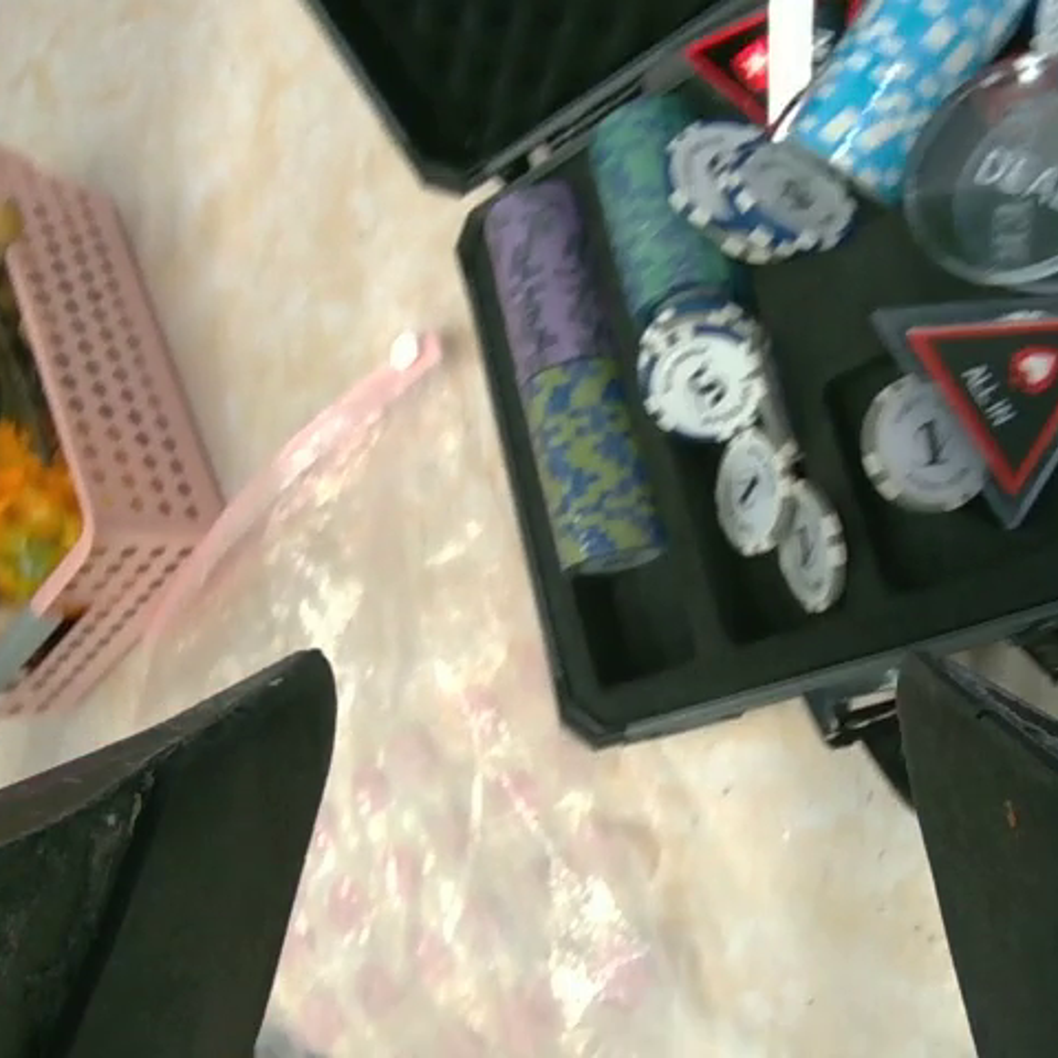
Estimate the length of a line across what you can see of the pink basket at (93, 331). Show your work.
True size: about 28.8 cm
Edge pixels: (53, 177), (113, 663)
Size in pixels = sqrt((113 - 53)^2 + (663 - 177)^2) = 490 px
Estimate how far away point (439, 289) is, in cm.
44.5
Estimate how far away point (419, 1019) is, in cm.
42.0
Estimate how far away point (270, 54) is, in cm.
52.9
